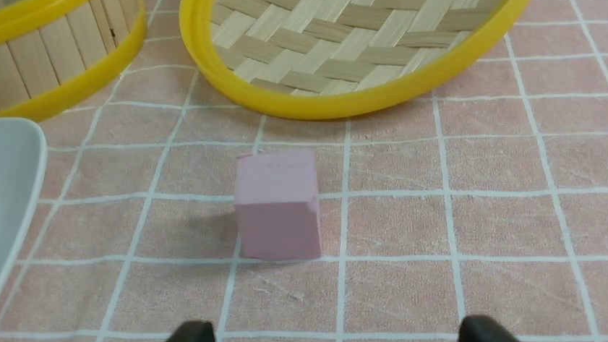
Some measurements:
Estimate how far the spot at <204, 303> lies from the pink cube at <277, 207> in the physical scene. Give it in centimetres. Roughly is fine.
=> 5
How far is the spot at <209, 165> from where the picture was taken? Give it in centimetres. Roughly is fine.
=> 34
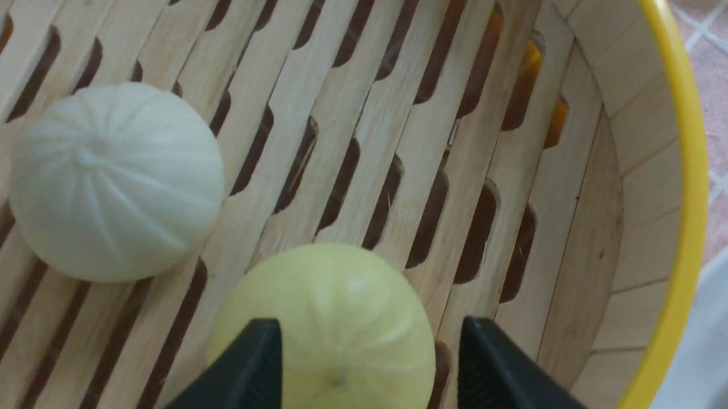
Estimate how far the spot at <503, 247> lies from the spot at <278, 360> in the physical scene. Give it in centimetres. Roughly is fine.
=> 9
How far is the yellow bun at <345, 317> from where the picture was taken? Give it in centimetres. Roughly is fine.
=> 13
